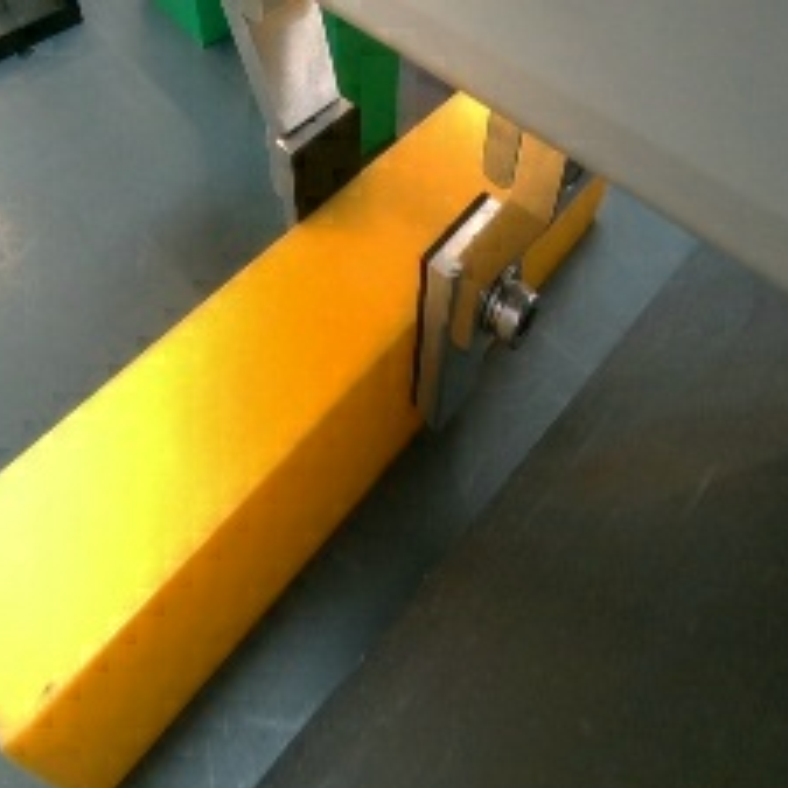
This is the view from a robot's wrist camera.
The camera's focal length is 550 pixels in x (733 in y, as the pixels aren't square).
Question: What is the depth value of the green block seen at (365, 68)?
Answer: 7.5 inches.

